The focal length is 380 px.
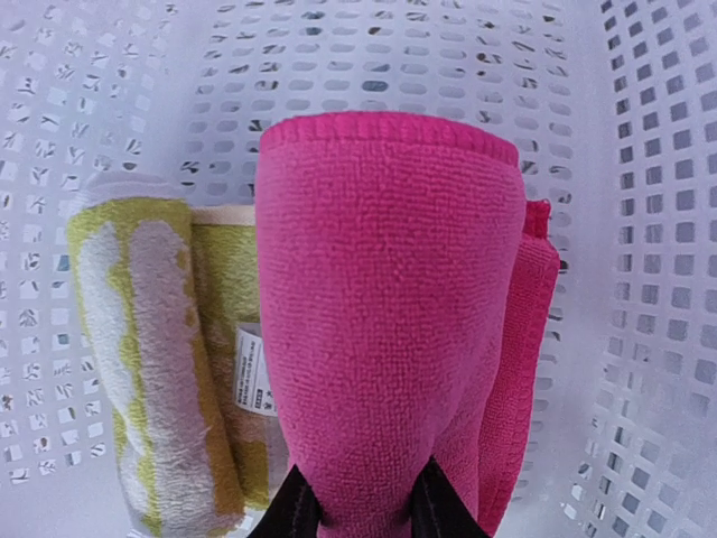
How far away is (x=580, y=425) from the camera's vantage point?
13.0 cm

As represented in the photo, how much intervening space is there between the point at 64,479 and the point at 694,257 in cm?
24.5

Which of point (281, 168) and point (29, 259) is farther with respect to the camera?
point (29, 259)

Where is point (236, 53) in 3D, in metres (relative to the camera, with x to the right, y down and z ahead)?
(-0.058, -0.100, 0.154)

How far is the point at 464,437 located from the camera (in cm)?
9.3

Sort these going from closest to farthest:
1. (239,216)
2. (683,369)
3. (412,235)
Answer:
(412,235)
(683,369)
(239,216)

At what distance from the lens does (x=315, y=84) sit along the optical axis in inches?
5.87

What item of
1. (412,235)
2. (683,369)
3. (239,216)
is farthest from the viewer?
(239,216)

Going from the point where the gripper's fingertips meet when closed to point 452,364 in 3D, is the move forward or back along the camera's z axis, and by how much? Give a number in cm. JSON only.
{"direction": "back", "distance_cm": 2.4}

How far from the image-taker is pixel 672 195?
9.6 cm

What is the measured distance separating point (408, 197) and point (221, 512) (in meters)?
0.12

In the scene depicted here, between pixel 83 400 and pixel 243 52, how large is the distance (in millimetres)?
170

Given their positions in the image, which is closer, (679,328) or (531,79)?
(679,328)

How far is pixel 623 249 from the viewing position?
12.1cm

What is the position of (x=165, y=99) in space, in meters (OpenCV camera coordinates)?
(-0.090, -0.077, 0.149)

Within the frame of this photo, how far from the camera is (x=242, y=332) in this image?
0.13 m

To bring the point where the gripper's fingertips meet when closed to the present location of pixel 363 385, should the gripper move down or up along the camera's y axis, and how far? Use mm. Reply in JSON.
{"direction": "up", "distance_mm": 31}

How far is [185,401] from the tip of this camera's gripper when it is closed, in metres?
0.06

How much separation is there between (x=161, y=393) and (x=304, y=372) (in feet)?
0.21

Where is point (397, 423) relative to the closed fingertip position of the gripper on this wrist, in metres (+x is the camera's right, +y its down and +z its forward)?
(0.005, -0.023, -0.027)

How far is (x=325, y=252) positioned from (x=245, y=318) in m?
0.08

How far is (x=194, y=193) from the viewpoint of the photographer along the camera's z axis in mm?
155

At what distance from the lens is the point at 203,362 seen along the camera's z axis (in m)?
0.12

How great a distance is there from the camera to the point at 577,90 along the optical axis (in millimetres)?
135

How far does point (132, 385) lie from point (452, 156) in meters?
0.11

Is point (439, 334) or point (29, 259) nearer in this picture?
point (439, 334)

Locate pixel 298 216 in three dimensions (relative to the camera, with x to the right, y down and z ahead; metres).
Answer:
(-0.011, -0.009, 0.070)
